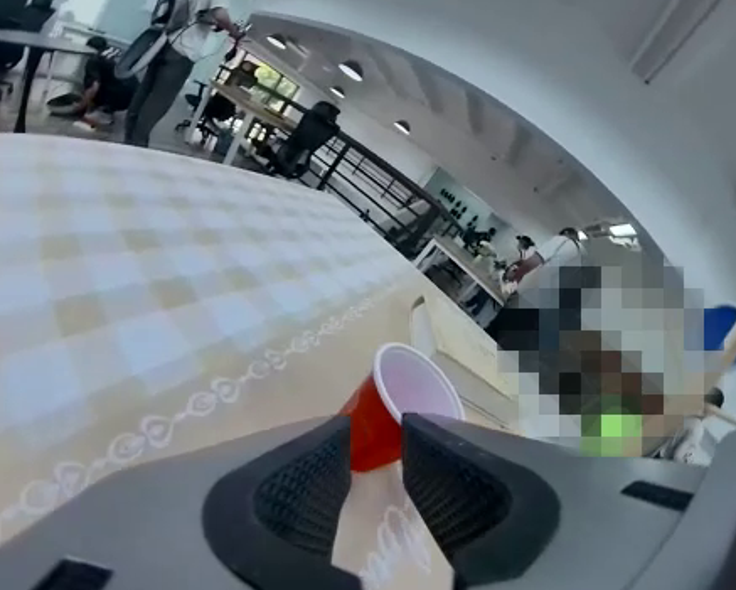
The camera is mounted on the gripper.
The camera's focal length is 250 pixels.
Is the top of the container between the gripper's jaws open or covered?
Open
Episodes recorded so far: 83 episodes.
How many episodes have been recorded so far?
83 episodes
Looking at this photo, what's the depth of point (426, 236) (cm)? Round it. Answer in a sentence.
It's about 265 cm away.
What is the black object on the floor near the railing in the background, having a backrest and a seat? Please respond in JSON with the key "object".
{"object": "office chair"}
Check which of point (241, 329) and point (292, 417) is farther from the camera. Answer in a sentence.
Point (241, 329) is the more distant one.
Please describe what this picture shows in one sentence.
A gripper is positioned at a red cup with a white interior beside a table covered with a checked cloth, in a bright room where several people and office furniture are visible in the background.
As seen in the photo, which lies farther from the camera: point (275, 115) or the red cup at (384, 403)? Tell me briefly.
Point (275, 115), by depth.
